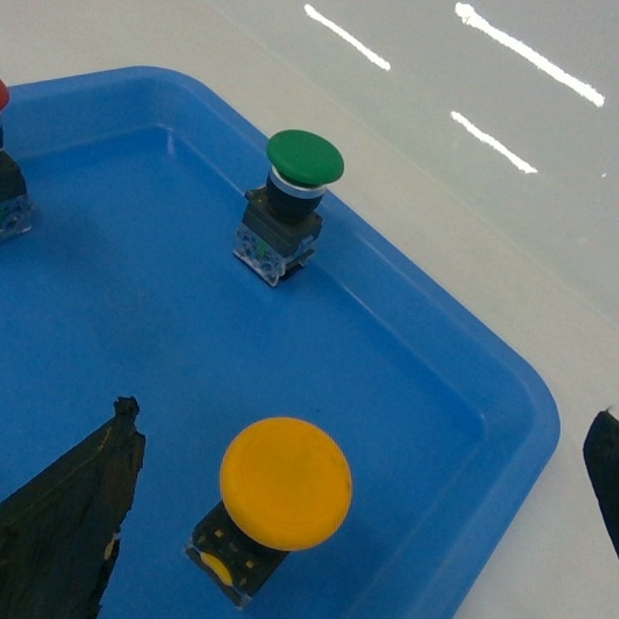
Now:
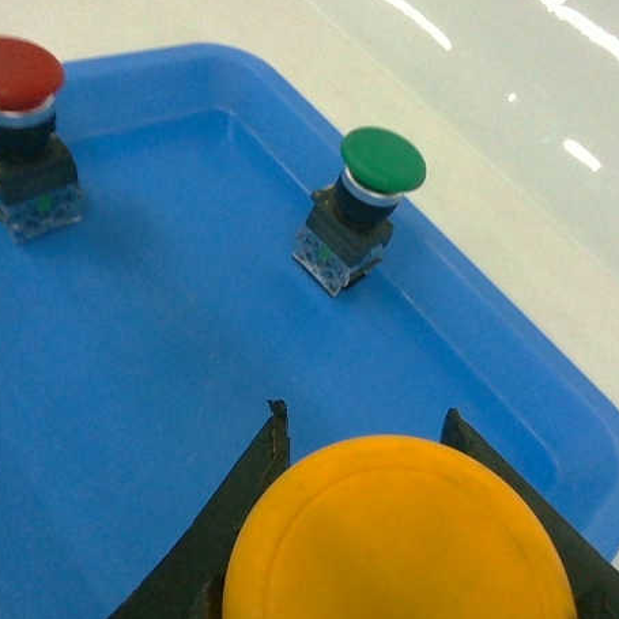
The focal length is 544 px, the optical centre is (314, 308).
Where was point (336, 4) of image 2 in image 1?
[265, 27]
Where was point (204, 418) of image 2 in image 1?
[157, 399]
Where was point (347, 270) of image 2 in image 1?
[283, 260]
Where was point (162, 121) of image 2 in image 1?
[104, 139]
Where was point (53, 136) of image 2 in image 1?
[1, 151]
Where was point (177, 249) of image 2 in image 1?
[124, 252]
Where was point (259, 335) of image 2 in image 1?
[205, 324]
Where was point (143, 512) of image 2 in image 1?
hidden
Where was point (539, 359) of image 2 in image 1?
[460, 329]
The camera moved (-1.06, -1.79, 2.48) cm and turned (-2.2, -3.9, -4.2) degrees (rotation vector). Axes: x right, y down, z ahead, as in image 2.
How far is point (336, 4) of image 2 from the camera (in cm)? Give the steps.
Match in image 1: (265, 27)
Lens distortion: small
With the camera's turn undone = (265, 27) rotated by (2.2, 3.9, 4.2) degrees = (323, -1)
Parallax in x = 323 − 336 = -13 px
Pixels from centre = 323 − 314 = 9 px
Depth = (focal length × move right − pixels from centre × move ahead) / parallax = (544 × (-1.06) − 9 × 2.48) / (-13) = (-576.64 − 22.32) / (-13) = -598.96 / (-13) = 46.1 cm
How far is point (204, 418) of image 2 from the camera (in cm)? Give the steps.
Match in image 1: (157, 399)
Lens distortion: small
With the camera's turn undone = (157, 399) rotated by (2.2, 3.9, 4.2) degrees = (192, 366)
Parallax in y = 366 − 418 = -52 px
Pixels from centre = 366 − 308 = 58 px
Depth = (focal length × move down − pixels from centre × move ahead) / parallax = (544 × (-1.79) − 58 × 2.48) / (-52) = (-973.76 − 143.84) / (-52) = -1117.6 / (-52) = 21.5 cm
